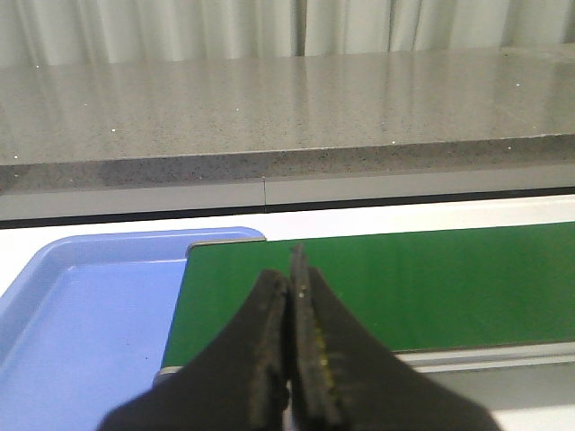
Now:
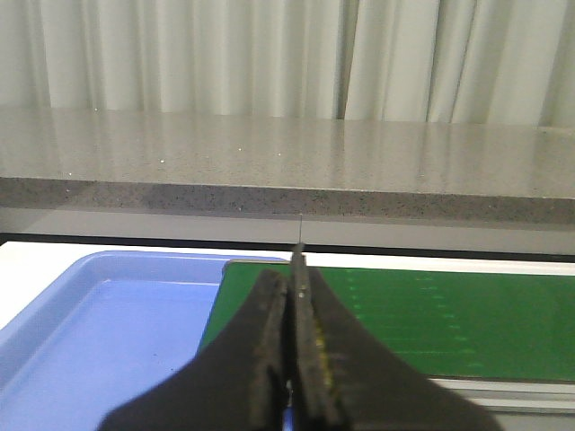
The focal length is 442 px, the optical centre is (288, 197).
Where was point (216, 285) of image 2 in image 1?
[182, 263]
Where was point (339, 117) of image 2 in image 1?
[298, 53]
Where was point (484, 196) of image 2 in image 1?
[443, 142]
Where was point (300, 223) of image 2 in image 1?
[263, 186]
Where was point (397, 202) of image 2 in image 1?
[358, 156]
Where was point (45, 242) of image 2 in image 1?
[3, 229]
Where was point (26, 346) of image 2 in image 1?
out of view
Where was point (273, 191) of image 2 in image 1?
[232, 157]
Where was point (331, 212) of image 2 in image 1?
[294, 172]
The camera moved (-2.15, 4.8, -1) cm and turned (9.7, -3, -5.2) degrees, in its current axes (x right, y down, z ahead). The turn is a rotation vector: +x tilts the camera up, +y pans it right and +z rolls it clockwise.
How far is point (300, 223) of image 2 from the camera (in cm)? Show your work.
Match in image 1: (263, 186)
Lens distortion: small
Without the rotation = (263, 186) rotated by (-9.7, 3, 5.2) degrees = (284, 260)
Parallax in y = 260 - 223 = 37 px
Pixels from centre = 260 - 197 = 63 px
Depth = (focal length * move down - pixels from centre * move ahead) / parallax = (442 * 4.8 - 63 * (-1)) / 37 = (2121.6 - (-63)) / 37 = 2184.6 / 37 = 59.0 cm
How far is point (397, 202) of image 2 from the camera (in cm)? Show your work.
Match in image 1: (358, 156)
Lens distortion: small
Without the rotation = (358, 156) rotated by (-9.7, 3, 5.2) degrees = (382, 239)
Parallax in y = 239 - 202 = 37 px
Pixels from centre = 239 - 197 = 42 px
Depth = (focal length * move down - pixels from centre * move ahead) / parallax = (442 * 4.8 - 42 * (-1)) / 37 = (2121.6 - (-42)) / 37 = 2163.6 / 37 = 58.5 cm
